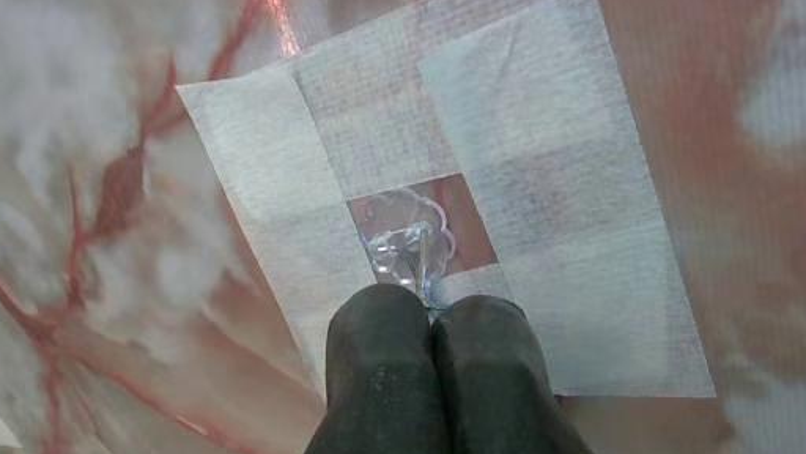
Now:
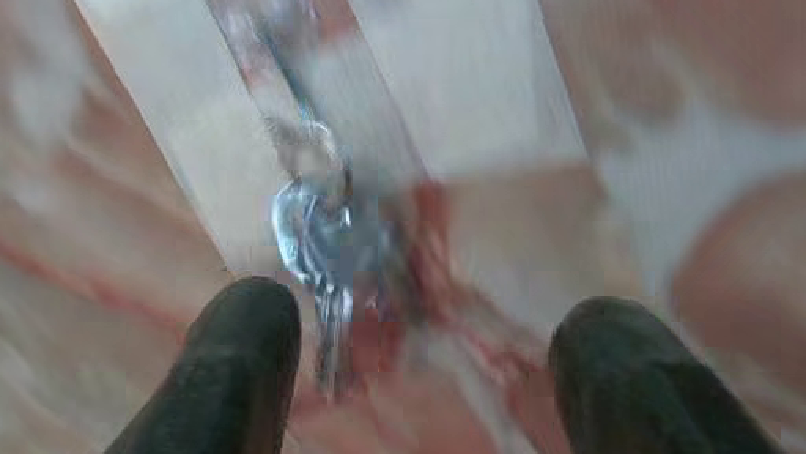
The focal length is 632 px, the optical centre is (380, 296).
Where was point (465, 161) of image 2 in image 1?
[589, 383]
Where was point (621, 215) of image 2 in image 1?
[748, 452]
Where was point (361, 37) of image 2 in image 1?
[497, 266]
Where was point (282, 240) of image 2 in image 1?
hidden
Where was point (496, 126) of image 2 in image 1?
[625, 358]
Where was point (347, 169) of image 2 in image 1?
hidden
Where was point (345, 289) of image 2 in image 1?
out of view
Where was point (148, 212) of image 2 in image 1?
[270, 376]
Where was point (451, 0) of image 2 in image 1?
[589, 249]
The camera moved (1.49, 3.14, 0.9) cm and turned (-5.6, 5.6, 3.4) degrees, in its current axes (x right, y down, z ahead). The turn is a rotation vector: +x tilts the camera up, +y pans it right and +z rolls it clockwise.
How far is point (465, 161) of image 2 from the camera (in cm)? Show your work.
Same point in image 1: (589, 383)
Lens distortion: small
With the camera's turn undone = (589, 383) rotated by (5.6, -5.6, -3.4) degrees = (524, 309)
Disparity in y = 309 - 161 = 148 px
Pixels from centre = 309 - 296 = 13 px
Depth = (focal length × move down - pixels from centre × move ahead) / disparity = (632 × 3.14 - 13 × 0.9) / 148 = (1984.48 - 11.7) / 148 = 1972.78 / 148 = 13.3 cm
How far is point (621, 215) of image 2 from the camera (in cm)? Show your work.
Same point in image 1: (748, 452)
Lens distortion: small
With the camera's turn undone = (748, 452) rotated by (5.6, -5.6, -3.4) degrees = (670, 363)
Disparity in y = 363 - 215 = 148 px
Pixels from centre = 363 - 296 = 67 px
Depth = (focal length × move down - pixels from centre × move ahead) / disparity = (632 × 3.14 - 67 × 0.9) / 148 = (1984.48 - 60.3) / 148 = 1924.18 / 148 = 13.0 cm
